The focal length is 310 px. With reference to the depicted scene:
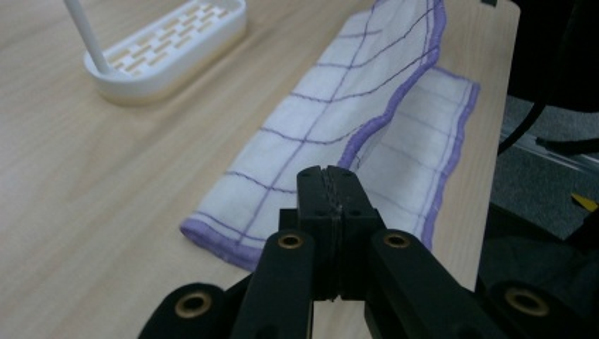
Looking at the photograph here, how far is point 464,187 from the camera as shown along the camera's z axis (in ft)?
0.746

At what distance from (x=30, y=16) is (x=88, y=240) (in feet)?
0.867

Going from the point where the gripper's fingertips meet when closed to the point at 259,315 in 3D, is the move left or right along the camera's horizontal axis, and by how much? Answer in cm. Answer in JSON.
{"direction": "left", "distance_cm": 1.6}

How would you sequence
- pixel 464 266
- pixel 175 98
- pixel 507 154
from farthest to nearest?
pixel 507 154 → pixel 175 98 → pixel 464 266

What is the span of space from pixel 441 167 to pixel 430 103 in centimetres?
7.4

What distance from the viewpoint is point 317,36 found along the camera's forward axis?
32.8 centimetres

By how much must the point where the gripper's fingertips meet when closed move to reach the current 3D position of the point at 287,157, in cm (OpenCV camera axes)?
(-1.9, -1.6, 11.3)

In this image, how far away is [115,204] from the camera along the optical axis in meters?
0.190

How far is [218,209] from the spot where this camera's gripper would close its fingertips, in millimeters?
104

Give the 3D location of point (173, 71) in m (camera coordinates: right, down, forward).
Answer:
(-0.101, -0.079, 0.243)

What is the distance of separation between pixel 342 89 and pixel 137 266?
20.9 cm

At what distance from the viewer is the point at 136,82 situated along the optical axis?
22.5 centimetres

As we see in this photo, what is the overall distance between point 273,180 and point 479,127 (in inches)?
7.48

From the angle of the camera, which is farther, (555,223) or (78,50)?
(555,223)

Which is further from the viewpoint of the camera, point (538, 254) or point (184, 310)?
point (538, 254)

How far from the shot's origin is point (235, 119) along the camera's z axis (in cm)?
24.3

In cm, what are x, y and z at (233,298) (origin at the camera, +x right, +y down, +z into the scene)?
(-1.3, 2.6, 6.2)

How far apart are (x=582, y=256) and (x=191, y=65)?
1.390 feet

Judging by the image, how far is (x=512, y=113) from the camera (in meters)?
1.232

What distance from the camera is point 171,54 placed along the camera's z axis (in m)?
0.245

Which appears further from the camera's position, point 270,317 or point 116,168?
point 116,168

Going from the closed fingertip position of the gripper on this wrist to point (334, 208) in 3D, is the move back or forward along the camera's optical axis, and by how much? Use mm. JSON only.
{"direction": "back", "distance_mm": 29}

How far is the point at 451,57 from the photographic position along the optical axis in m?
0.331

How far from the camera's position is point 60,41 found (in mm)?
278

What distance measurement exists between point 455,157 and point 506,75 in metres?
0.150

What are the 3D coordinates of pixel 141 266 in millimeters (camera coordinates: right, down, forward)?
(-88, 54, 170)

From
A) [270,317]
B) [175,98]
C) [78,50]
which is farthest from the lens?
[78,50]
